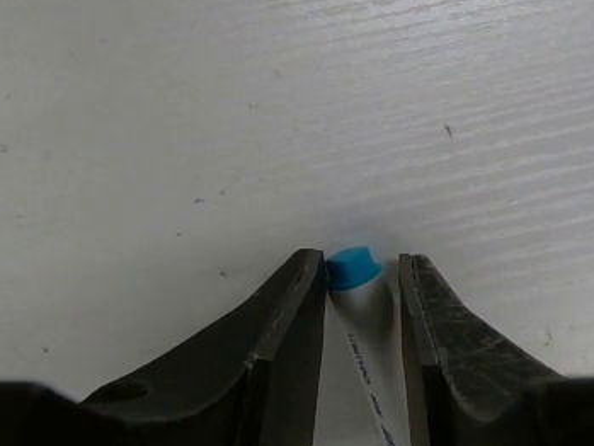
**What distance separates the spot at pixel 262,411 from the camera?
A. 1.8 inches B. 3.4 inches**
B

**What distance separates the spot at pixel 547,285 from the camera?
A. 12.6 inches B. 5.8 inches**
B

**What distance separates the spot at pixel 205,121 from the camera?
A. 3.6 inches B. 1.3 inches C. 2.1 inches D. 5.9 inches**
D

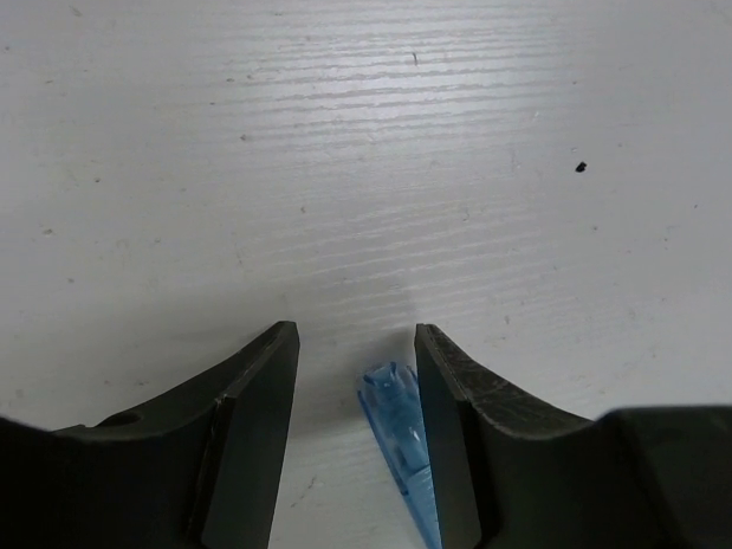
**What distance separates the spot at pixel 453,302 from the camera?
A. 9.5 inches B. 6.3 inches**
B

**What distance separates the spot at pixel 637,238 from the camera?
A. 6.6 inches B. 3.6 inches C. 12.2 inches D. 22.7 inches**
A

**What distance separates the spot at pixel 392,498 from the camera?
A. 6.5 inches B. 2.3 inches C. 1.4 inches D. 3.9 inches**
A

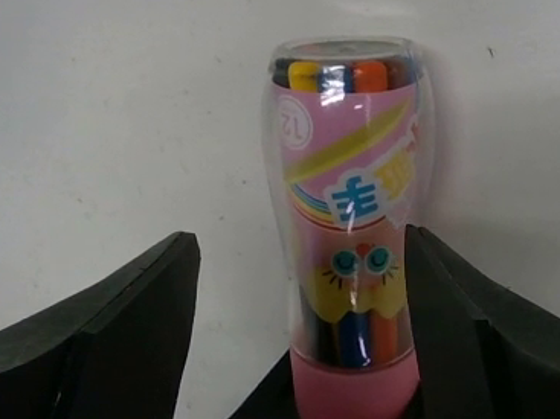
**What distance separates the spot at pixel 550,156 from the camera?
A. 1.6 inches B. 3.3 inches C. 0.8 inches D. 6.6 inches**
D

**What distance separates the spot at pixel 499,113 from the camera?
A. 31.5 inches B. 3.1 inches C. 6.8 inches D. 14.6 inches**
C

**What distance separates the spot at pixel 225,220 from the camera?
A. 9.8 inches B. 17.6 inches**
A

